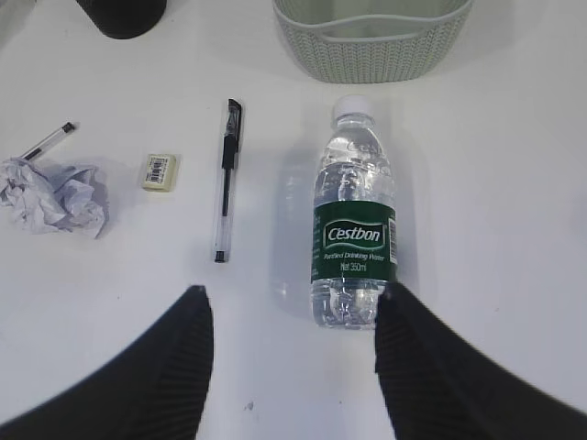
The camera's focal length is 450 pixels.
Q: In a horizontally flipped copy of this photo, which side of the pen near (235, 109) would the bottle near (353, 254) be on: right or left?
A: left
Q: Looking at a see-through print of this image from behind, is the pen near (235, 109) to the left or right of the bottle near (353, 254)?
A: right
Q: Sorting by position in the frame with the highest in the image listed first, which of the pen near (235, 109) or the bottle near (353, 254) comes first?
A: the pen
